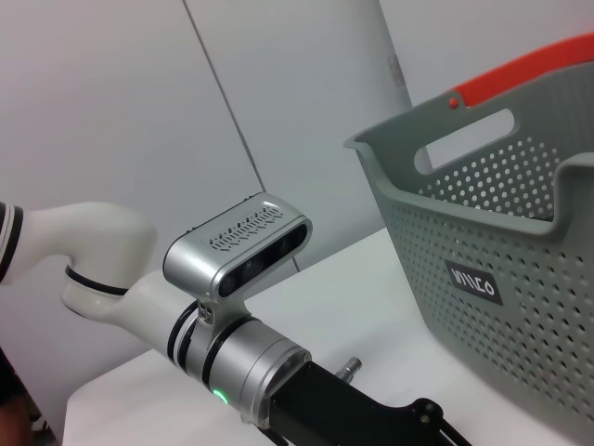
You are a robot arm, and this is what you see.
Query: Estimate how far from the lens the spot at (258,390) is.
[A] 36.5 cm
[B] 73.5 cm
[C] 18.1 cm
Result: A
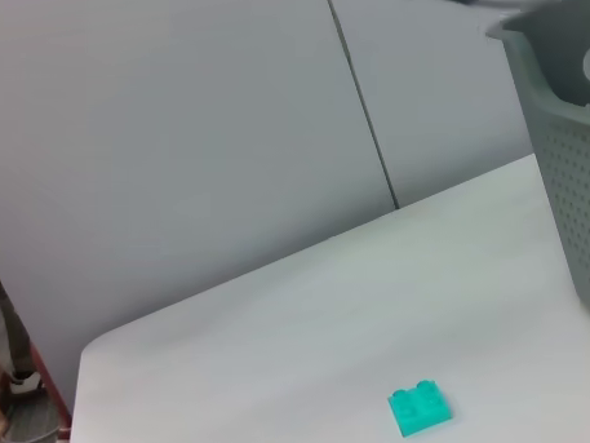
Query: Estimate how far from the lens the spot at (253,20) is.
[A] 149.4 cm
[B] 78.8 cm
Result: B
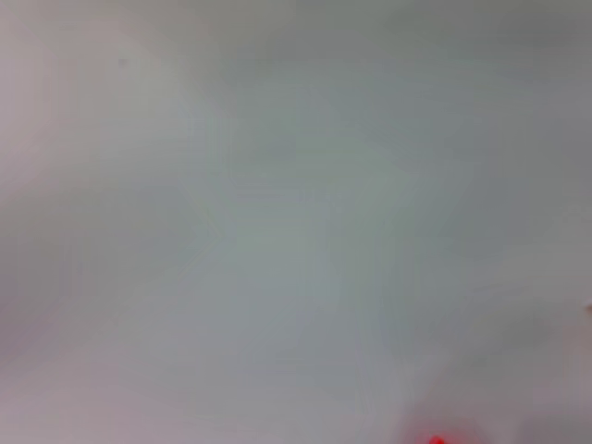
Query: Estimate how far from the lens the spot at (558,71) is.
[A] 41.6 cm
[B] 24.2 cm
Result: B
